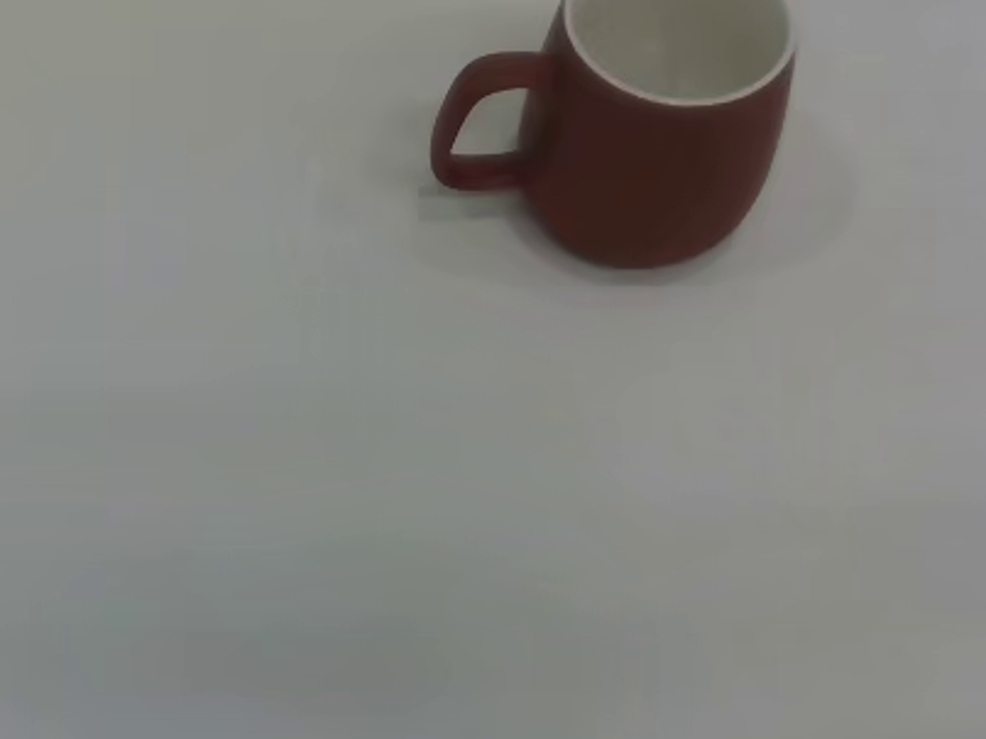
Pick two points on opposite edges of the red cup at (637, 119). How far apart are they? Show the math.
Physical size ≈ 12.2 cm
Endpoints: (436, 119), (781, 119)
Size in the image = 781 - 436 = 345 px
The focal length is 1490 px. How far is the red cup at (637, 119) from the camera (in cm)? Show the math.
Distance from the camera = focal length × physical size / size in the image = 1490 × 12.2 / 345 = 52.7 cm
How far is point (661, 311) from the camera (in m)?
0.572
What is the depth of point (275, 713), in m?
0.509
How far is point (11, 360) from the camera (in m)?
0.575
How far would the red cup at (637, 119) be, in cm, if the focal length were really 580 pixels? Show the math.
Distance from the camera = focal length × physical size / size in the image = 580 × 12.2 / 345 = 20.5 cm
